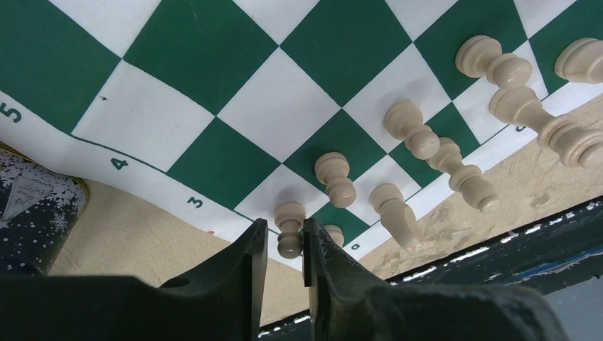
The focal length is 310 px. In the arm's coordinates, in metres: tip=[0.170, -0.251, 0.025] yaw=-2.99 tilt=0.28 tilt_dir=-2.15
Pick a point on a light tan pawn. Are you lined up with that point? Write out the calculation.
Light tan pawn: at (480, 60)
Where the gripper would land: (290, 224)
Offset right in the picture ≈ 0.076 m
Offset up in the picture ≈ 0.075 m
Picture right, in the arm's axes = (cos(yaw), sin(yaw)) = (cos(-2.99), sin(-2.99)) = (-0.989, -0.151)
Picture up, in the arm's axes = (-sin(yaw), cos(yaw)) = (0.151, -0.989)
Move = offset right × picture right + offset up × picture up = 0.076 × (-0.989, -0.151) + 0.075 × (0.151, -0.989) = (-0.064, -0.086) m
Goal = tip + move = (0.170, -0.251) + (-0.064, -0.086) = (0.106, -0.337) m
Distance to move = √((-0.064)² + (-0.086)²) = 0.107 m
Lined up (within 0.02 m)? 0.107 ≥ 0.02, so no
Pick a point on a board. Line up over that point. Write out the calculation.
Board: at (183, 101)
Where the gripper would land: (290, 224)
Offset right in the picture ≈ -0.038 m
Offset up in the picture ≈ 0.061 m
Picture right, in the arm's axes = (cos(yaw), sin(yaw)) = (cos(-2.99), sin(-2.99)) = (-0.989, -0.151)
Picture up, in the arm's axes = (-sin(yaw), cos(yaw)) = (0.151, -0.989)
Move = offset right × picture right + offset up × picture up = -0.038 × (-0.989, -0.151) + 0.061 × (0.151, -0.989) = (0.047, -0.055) m
Goal = tip + move = (0.170, -0.251) + (0.047, -0.055) = (0.217, -0.306) m
Distance to move = √(0.047² + (-0.055)²) = 0.072 m
Lined up before the move (within 0.02 m)? 0.072 ≥ 0.02, so no
